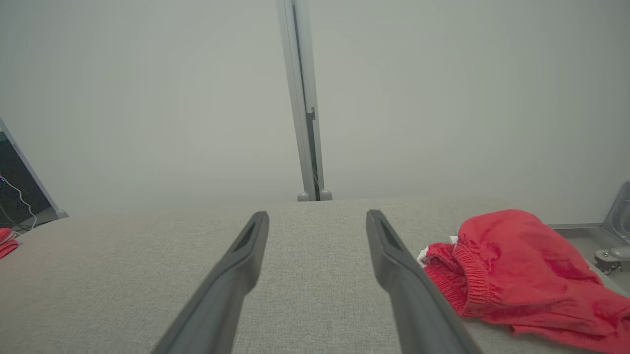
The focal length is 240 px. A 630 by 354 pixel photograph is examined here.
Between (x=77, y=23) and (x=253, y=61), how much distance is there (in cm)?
48.0

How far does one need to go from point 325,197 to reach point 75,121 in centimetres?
82.3

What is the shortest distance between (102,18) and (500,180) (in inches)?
47.28

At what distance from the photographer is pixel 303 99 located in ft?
2.20

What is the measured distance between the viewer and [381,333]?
0.23 m

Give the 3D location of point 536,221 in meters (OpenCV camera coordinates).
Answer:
(0.263, 0.029, 0.277)

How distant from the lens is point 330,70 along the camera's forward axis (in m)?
0.63

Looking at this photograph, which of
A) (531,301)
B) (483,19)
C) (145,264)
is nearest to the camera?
(531,301)

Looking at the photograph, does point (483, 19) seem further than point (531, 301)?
Yes

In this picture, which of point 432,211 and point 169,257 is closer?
point 169,257

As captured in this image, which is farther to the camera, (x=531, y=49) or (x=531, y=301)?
(x=531, y=49)

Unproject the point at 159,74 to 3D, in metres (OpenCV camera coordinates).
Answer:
(-0.426, -0.335, 0.658)

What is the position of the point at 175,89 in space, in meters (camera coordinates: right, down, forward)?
(-0.387, -0.300, 0.674)

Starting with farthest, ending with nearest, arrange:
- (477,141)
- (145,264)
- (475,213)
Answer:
(477,141) > (475,213) > (145,264)

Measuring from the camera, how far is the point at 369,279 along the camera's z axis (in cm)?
28.3

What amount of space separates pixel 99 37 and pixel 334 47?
627mm

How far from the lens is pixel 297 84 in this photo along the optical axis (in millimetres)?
651

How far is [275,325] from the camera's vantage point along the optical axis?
0.24 m

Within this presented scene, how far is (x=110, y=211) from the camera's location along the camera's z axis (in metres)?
0.89

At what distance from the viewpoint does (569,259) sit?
24.2 centimetres

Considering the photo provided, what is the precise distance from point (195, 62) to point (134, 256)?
52.7 cm

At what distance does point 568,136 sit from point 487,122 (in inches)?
9.46

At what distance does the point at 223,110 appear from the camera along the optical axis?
0.69 meters
